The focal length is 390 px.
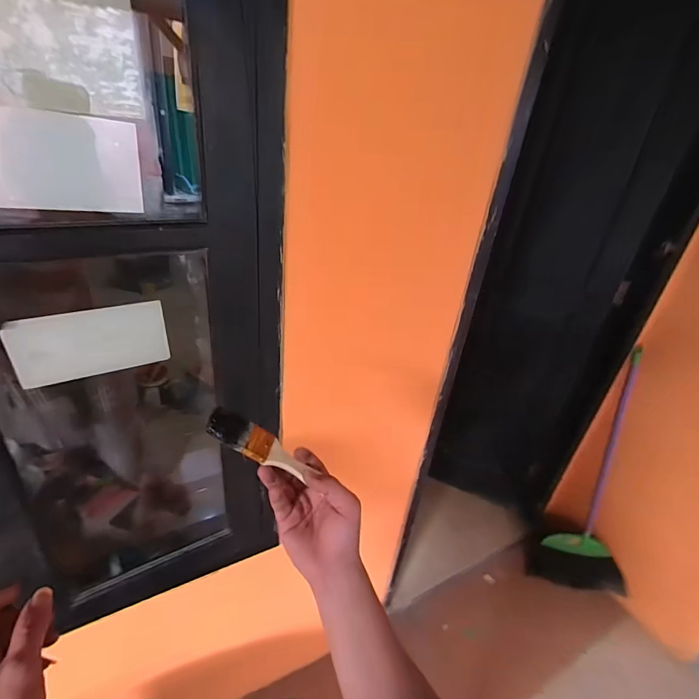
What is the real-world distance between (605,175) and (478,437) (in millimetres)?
1211

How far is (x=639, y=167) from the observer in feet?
3.884

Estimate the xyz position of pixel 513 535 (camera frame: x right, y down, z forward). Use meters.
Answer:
(0.747, 0.855, 1.778)

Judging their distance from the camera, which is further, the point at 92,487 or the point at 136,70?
the point at 92,487

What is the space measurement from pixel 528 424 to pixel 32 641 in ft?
5.721

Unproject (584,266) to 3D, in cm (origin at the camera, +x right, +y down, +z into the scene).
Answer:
(77.0, -26.9, 130.3)

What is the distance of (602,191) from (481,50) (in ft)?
2.904

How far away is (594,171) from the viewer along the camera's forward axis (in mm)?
1174

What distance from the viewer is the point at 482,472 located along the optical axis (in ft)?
6.252

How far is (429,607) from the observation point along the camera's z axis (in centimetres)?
142.2

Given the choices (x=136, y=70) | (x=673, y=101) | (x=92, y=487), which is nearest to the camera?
(x=136, y=70)

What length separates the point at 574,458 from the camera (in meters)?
1.539

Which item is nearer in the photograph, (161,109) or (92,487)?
(161,109)

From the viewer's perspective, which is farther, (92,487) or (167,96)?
(92,487)

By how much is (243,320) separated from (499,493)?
5.677ft

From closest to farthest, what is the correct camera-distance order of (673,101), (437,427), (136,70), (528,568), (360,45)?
(136,70) → (360,45) → (437,427) → (673,101) → (528,568)

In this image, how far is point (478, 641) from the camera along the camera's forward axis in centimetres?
135.9

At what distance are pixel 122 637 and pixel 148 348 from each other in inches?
44.07

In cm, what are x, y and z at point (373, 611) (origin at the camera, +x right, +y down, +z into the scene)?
(2.2, 25.7, 37.5)

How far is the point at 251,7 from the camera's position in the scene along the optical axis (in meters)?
0.403

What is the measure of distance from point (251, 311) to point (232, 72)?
0.281 meters

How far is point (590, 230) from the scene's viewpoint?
1236mm

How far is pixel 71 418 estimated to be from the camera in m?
1.541
